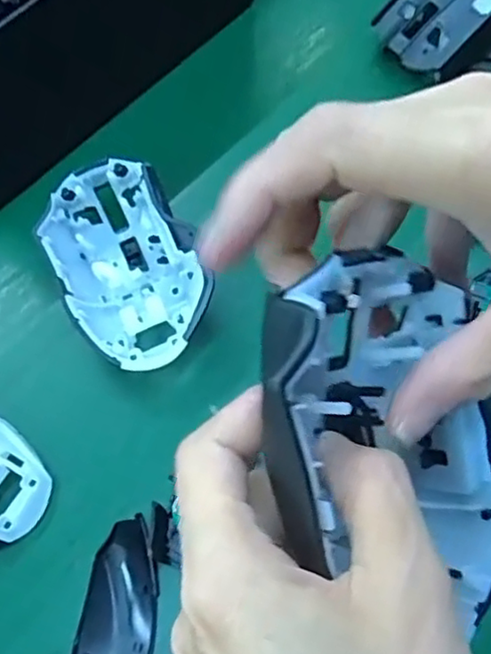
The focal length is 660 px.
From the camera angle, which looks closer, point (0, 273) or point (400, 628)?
point (400, 628)

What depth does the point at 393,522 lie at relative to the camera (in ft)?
0.48

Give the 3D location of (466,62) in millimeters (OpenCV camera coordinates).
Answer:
(135, -153, 434)

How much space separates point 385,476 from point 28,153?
1.044ft

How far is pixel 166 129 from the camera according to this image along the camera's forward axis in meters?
0.48

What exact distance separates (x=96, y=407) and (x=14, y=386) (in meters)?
0.04

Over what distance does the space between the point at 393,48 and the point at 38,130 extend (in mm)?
215

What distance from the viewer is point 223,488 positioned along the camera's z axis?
15.7 centimetres

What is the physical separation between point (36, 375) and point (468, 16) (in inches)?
12.63

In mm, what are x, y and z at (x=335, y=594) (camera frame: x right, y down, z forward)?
(20, 60, 138)

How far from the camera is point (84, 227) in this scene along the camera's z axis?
14.73 inches

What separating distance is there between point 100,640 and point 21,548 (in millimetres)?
61

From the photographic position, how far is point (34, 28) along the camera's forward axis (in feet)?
1.21

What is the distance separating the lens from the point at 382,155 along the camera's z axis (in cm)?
15.5

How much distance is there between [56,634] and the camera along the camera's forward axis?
0.945 ft

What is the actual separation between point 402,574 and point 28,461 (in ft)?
0.76

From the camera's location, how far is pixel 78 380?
1.179ft

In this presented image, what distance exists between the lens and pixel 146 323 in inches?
13.75

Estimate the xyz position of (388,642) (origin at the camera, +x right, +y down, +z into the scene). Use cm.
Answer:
(3.0, 6.8, 12.9)

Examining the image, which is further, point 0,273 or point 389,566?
point 0,273
